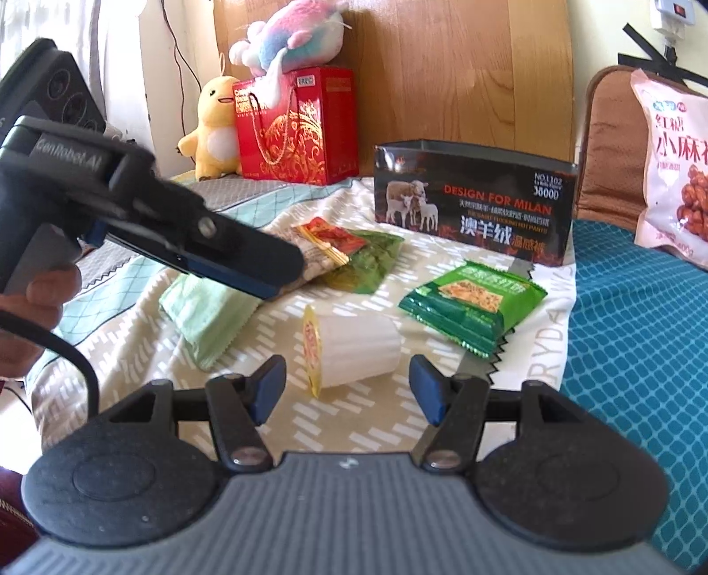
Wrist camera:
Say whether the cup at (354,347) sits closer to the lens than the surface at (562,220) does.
yep

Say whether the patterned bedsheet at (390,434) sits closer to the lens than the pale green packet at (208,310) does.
yep

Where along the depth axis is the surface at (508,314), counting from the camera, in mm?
about 173 millimetres

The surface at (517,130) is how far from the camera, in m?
about 0.395 metres

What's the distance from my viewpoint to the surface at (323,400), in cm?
about 15.9 centimetres

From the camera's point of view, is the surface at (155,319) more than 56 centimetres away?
nope

